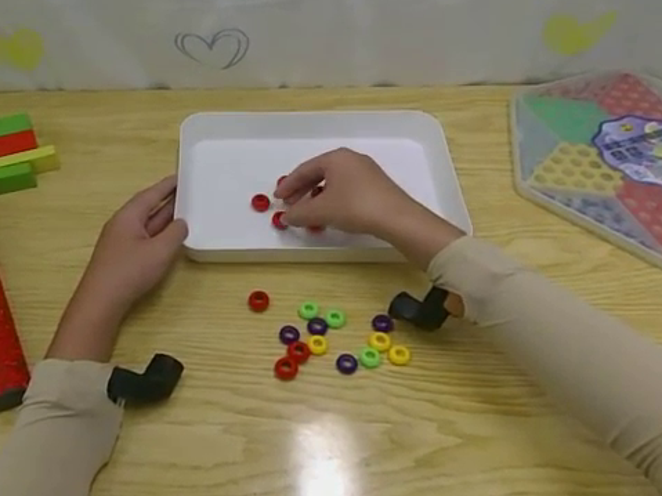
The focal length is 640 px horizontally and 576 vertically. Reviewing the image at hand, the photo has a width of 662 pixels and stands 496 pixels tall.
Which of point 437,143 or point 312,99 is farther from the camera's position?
point 312,99

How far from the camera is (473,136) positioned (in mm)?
737

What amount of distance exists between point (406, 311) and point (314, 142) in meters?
0.219

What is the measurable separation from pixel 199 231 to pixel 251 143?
4.60 inches

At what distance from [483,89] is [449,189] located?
0.744 feet

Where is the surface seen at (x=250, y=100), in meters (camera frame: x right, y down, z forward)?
(-0.093, -0.193, 0.740)

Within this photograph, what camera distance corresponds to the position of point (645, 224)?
0.679 meters

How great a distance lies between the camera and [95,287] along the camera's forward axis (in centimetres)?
49.0

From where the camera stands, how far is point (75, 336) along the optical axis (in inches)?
18.99

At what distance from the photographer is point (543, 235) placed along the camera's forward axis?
66.8 centimetres

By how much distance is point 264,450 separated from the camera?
51.9 centimetres

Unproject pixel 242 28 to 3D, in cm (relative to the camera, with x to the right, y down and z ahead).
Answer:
(-9.0, -25.6, 64.7)

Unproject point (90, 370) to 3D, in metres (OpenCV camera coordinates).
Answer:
(-0.175, 0.100, 0.467)

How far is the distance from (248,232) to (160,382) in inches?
7.11

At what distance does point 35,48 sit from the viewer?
2.109ft

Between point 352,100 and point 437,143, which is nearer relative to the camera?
point 437,143

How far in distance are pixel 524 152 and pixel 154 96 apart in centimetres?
41.7

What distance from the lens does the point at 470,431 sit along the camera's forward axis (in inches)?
21.77

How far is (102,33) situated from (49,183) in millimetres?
189

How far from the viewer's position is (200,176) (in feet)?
2.098
